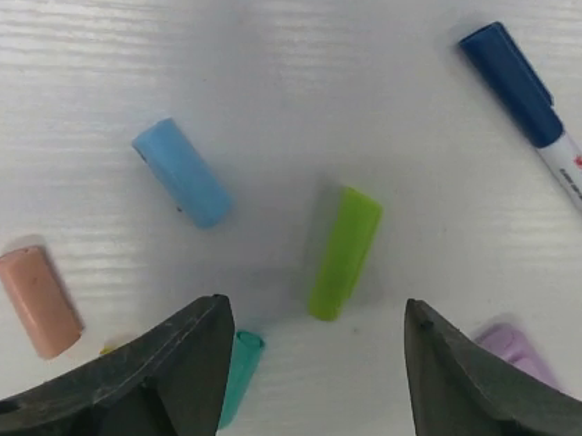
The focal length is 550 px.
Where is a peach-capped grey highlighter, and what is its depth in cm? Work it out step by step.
Location: (28, 277)
Edge pixels: (15, 250), (65, 349)
Size in the image = sqrt((65 - 15)**2 + (349 - 250)**2) = 111 px
Actual size ~ 3.1 cm
Depth = focal length * actual size / size in the image = 550 * 3.1 / 111 = 15.4 cm
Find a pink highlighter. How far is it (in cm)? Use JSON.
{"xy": [503, 340], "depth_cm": 18.4}
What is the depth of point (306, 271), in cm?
17.0
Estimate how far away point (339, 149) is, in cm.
16.0
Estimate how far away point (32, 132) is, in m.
0.14
